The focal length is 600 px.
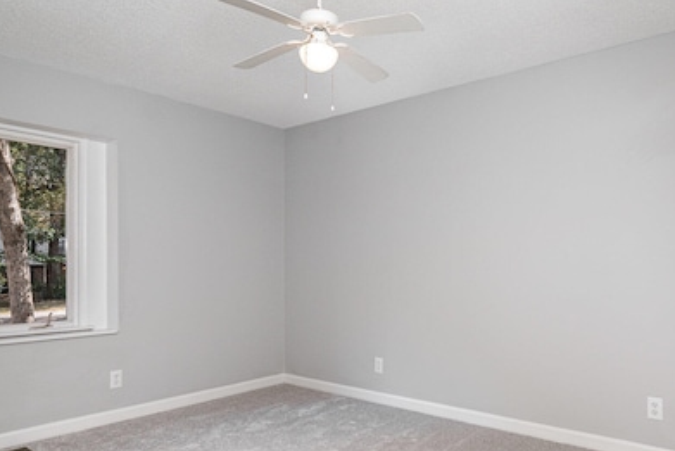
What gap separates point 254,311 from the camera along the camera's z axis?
5257 millimetres

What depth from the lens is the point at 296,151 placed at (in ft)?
17.9

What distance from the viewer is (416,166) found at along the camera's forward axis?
4503mm

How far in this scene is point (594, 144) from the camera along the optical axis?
11.6 ft

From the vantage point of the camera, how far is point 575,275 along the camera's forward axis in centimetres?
356

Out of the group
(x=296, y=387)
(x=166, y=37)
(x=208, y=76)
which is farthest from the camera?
(x=296, y=387)

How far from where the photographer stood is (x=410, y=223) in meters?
4.53

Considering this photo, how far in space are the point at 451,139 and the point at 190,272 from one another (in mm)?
2273

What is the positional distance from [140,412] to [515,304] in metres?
2.79

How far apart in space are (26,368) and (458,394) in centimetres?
284

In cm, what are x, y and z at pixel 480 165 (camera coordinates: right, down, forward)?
(100, -41, 410)

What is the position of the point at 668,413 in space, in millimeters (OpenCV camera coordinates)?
(1851, 1049, 3113)

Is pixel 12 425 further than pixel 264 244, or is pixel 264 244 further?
pixel 264 244

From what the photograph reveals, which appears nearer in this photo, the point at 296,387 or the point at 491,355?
the point at 491,355

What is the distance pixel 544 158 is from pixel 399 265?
1.40 metres

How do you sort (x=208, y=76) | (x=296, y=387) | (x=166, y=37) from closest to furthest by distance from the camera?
(x=166, y=37) < (x=208, y=76) < (x=296, y=387)

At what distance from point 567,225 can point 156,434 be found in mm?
2965

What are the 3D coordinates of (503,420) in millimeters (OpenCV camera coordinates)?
(1108, 1304, 3825)

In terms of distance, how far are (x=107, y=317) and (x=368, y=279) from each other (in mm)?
1934

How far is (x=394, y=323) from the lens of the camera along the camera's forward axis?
15.0 feet

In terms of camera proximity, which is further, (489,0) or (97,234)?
(97,234)

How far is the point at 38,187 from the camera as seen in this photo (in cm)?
434

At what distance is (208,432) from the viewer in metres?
3.94
